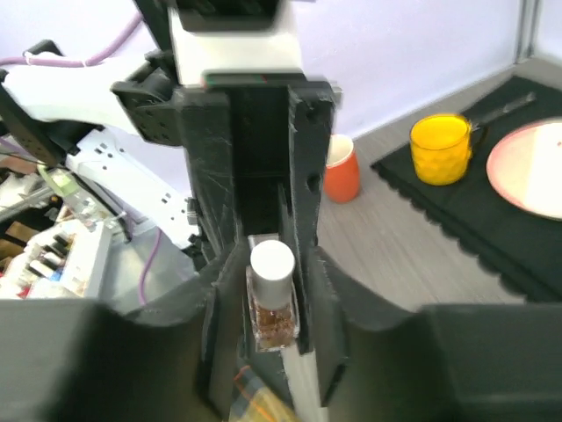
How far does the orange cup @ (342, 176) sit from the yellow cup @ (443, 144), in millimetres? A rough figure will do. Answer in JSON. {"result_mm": 168}
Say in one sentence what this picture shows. A robot gripper is holding a small white-capped container near a table set with cups and a plate.
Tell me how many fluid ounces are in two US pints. Two US pints contain 32 US fluid ounces.
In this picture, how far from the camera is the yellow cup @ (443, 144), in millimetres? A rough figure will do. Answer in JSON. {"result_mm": 552}
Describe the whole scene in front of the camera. A black robotic gripper holds a small clear container with a white cap above a grey tabletop. On the right, a yellow cup and a pale plate with a pink rim sit on a black mat, with an orange cup nearby. On the left there is a white robot arm, with assorted items in the background below it.
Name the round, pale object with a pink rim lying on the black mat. A plate
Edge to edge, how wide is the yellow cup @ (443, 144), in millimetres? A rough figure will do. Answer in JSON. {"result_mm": 93}
